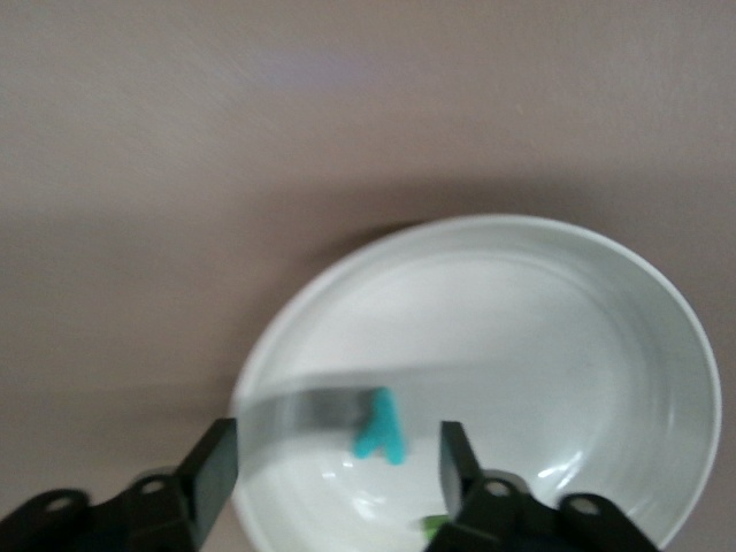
Tell me how the hand must move, in its own frame, to be at the beige plate at (598, 345). Measure in inches. Count right and up and forward as positive.
=> [+4.2, +1.1, +1.0]
